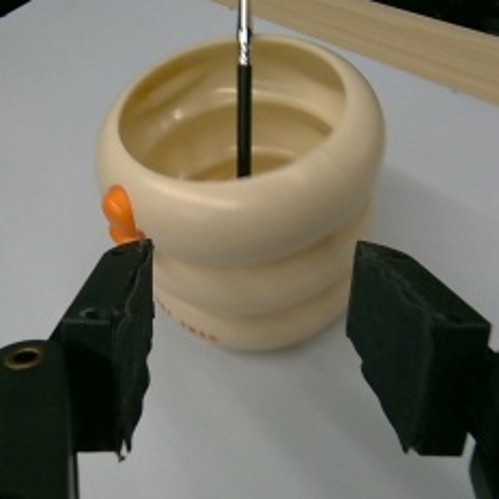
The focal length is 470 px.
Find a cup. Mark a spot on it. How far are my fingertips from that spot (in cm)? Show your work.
Where the fingertips would meet: pixel (242, 276), depth ≈ 11.2 cm
Cup: pixel (254, 235), depth ≈ 14.0 cm
Ahead = object depth - fingertip depth = 14.0 - 11.2 = 2.8 cm
Right of the fingertips ≈ 0.6 cm
Down from the fingertips ≈ -1.0 cm
Total distance = √(ahead² + right² + down²) = √(2.8² + 0.6² + (-1.0)²) = 3.0 cm
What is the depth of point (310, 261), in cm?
16.1
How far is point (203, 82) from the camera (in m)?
0.191
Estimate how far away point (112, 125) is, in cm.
16.3
